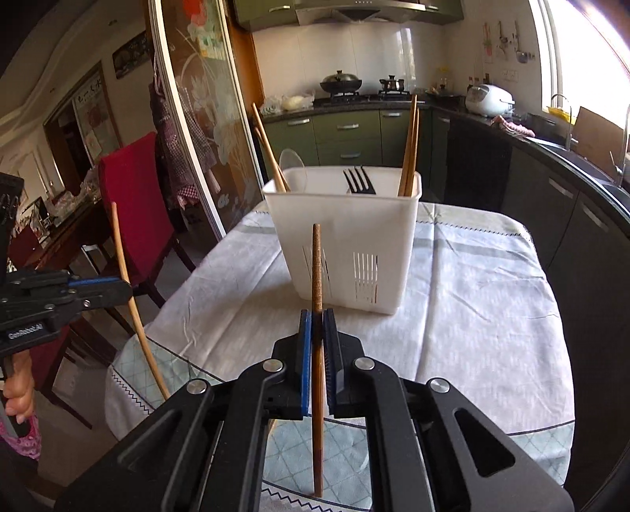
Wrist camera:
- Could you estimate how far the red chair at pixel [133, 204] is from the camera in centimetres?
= 81.8
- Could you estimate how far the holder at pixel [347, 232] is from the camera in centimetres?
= 21.6
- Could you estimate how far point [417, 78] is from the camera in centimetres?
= 159.6
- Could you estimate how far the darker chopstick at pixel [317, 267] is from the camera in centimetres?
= 14.8
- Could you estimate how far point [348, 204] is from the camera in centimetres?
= 19.5
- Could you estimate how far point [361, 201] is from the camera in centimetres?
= 18.7
